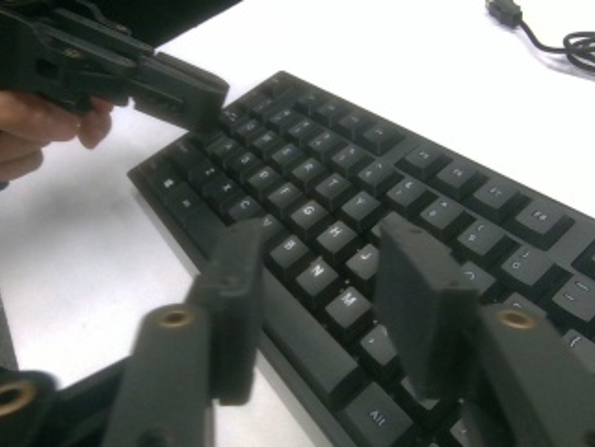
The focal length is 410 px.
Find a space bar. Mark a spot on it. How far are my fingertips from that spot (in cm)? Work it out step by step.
Where the fingertips would meet: pixel (315, 247), depth ~ 11.2 cm
Space bar: pixel (324, 364), depth ~ 14.3 cm
Ahead = object depth - fingertip depth = 14.3 - 11.2 = 3.1 cm
Right of the fingertips ~ 0.5 cm
Down from the fingertips ~ 4.3 cm
Straight-line distance = sqrt(ahead**2 + right**2 + down**2) = sqrt(3.1**2 + 0.5**2 + 4.3**2) = 5.3 cm
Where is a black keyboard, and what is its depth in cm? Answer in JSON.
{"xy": [309, 164], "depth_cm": 20.9}
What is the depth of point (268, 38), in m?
0.36
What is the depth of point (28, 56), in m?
0.16
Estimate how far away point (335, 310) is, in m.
0.15
